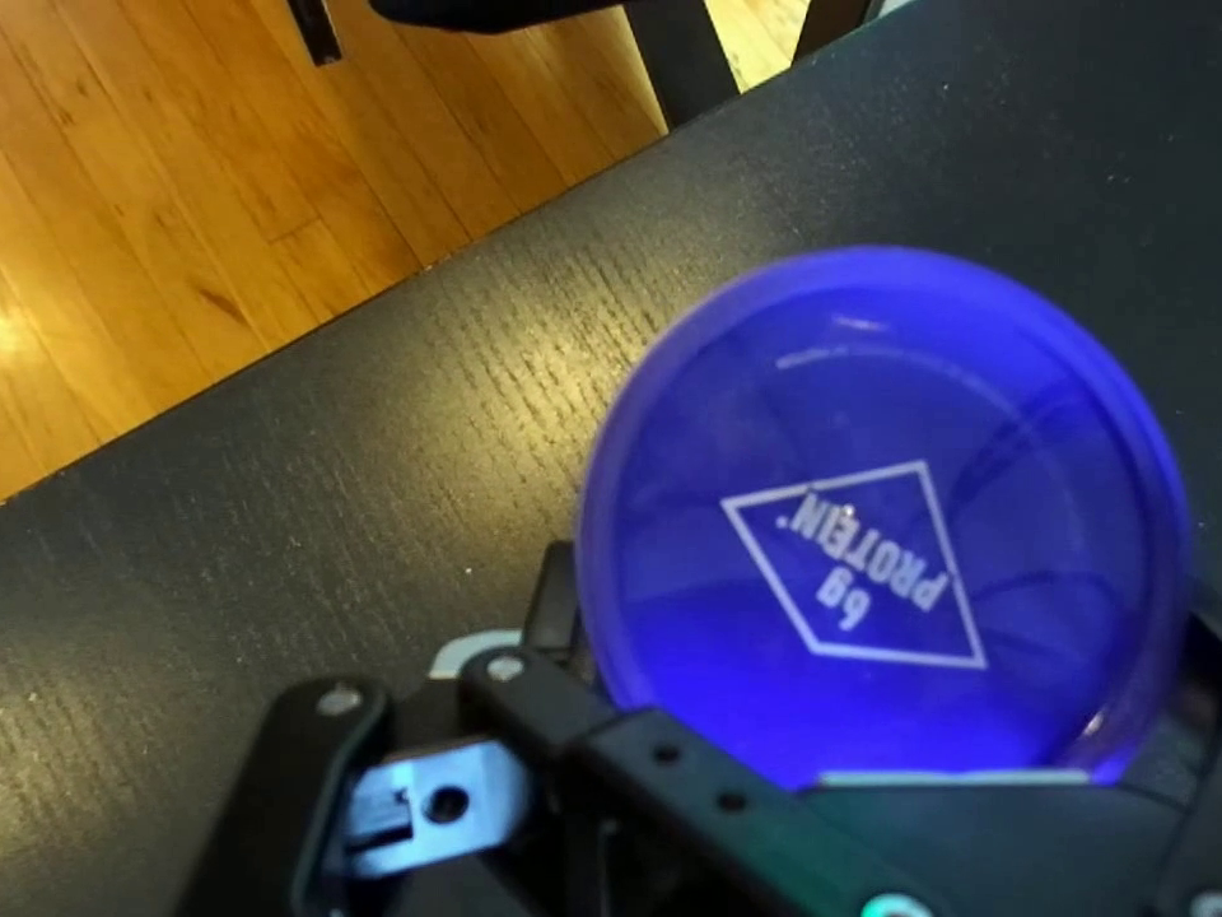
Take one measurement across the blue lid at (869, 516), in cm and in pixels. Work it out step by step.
Physical size ≈ 9.0 cm
Edge pixels: (579, 524), (1186, 509)
Size in pixels = √((1186 - 579)² + (524 - 509)²) = 607 px
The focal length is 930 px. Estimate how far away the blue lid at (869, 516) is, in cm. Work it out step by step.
Depth = focal length × physical size / size in pixels = 930 × 9.0 / 607 = 13.8 cm
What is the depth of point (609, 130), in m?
1.05
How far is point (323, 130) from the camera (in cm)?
102.2
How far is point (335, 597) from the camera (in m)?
0.24
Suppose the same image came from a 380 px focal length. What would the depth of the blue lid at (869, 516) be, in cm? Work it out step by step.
Depth = focal length × physical size / size in pixels = 380 × 9.0 / 607 = 5.6 cm
